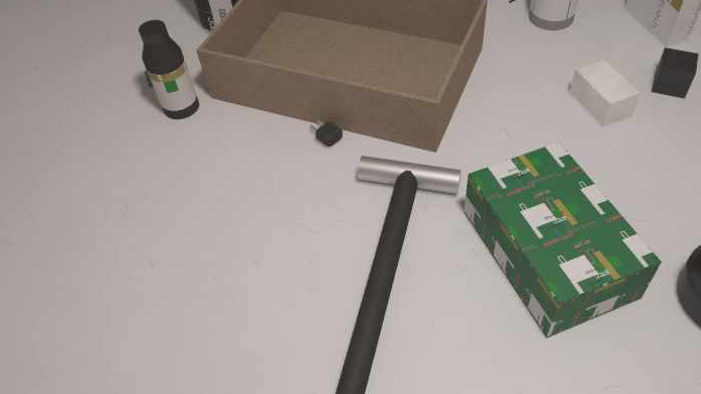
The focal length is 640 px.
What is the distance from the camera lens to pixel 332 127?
75.1 centimetres

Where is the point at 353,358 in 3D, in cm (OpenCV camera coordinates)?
(0.2, 14.1, 55.5)

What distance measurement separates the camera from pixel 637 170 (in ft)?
2.297

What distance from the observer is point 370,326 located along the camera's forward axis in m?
0.573

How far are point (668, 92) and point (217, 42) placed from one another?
0.551 metres

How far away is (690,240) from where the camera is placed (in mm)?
636

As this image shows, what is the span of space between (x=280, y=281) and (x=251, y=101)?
0.263 metres

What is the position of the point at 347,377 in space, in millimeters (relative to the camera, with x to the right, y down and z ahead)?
(-2, 155, 544)

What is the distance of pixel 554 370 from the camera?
0.560m

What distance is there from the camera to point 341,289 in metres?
0.630

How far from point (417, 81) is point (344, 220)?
9.23 inches

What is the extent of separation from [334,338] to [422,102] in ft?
0.879

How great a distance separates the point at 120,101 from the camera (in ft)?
2.739

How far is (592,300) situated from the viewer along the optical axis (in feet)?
1.820

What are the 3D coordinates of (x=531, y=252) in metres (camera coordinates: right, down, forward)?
(0.161, 0.049, 0.566)

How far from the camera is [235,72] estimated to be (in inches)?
30.33

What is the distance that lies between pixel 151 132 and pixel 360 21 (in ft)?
1.055

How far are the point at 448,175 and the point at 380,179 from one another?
0.246 ft
